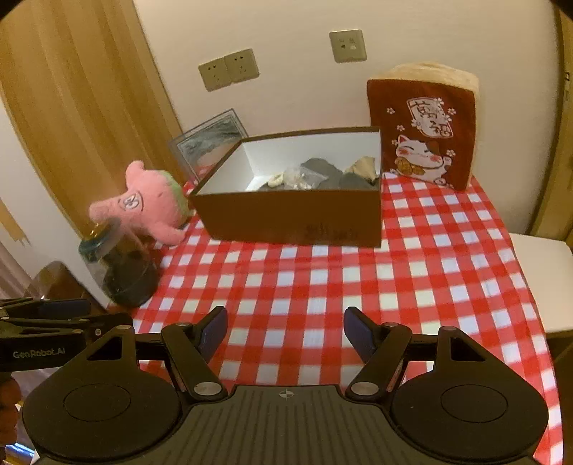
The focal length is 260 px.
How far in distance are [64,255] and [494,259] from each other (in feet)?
2.605

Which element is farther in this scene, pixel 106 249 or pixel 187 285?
pixel 187 285

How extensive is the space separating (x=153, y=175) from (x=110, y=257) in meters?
0.234

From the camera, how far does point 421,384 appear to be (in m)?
0.055

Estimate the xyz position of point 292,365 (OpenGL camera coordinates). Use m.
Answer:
(0.007, -0.152, -0.322)

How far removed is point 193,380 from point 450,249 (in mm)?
435

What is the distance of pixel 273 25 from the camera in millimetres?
515

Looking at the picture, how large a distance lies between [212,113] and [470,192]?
28.75 inches

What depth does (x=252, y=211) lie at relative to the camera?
0.446m

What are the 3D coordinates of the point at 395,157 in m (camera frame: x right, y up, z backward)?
(0.238, 0.195, -0.524)

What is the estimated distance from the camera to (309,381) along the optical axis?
0.300 m

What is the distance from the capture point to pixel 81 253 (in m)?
0.368

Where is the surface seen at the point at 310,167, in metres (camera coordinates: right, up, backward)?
(0.051, 0.169, -0.551)

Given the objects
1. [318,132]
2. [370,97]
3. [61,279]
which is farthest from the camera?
[318,132]

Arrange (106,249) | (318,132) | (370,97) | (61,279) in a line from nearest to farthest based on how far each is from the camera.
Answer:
(61,279) → (106,249) → (370,97) → (318,132)

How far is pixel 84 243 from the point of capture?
377 mm

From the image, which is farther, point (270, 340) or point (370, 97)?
point (370, 97)

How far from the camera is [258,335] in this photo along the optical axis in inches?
14.46

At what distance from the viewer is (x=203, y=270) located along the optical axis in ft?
1.604

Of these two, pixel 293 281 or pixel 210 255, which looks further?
pixel 210 255

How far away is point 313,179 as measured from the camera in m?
0.506

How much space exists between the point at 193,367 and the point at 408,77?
0.545 m

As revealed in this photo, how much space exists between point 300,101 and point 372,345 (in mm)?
728
